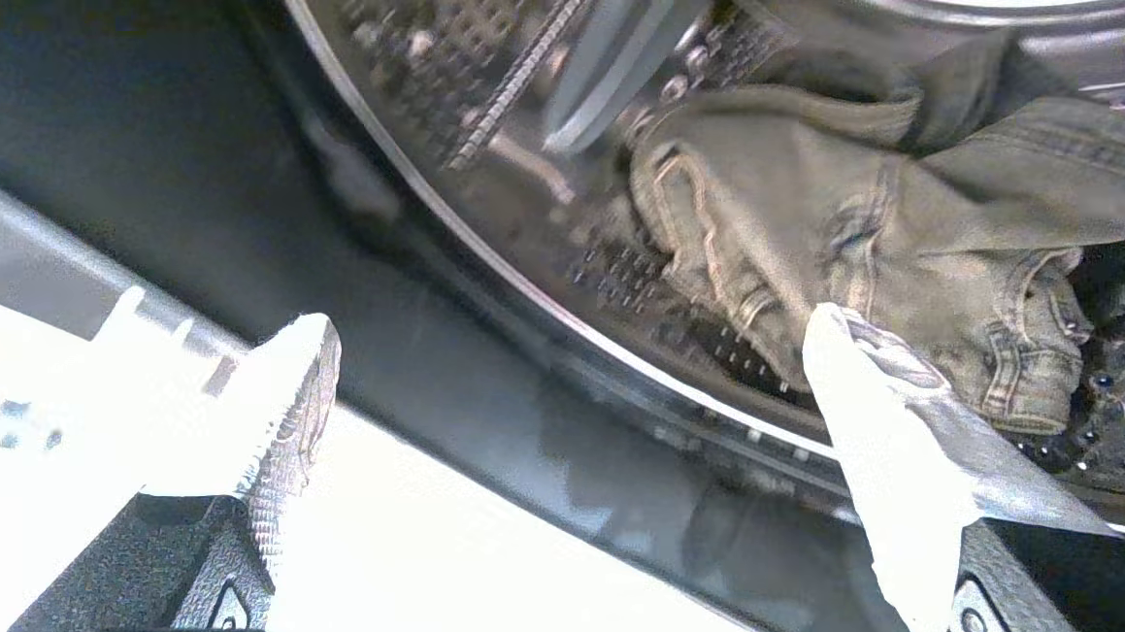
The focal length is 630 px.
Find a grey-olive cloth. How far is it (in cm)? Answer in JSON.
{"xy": [892, 190], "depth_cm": 38.2}
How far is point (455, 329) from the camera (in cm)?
28.6
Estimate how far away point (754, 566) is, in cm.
30.0
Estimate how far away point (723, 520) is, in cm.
31.0
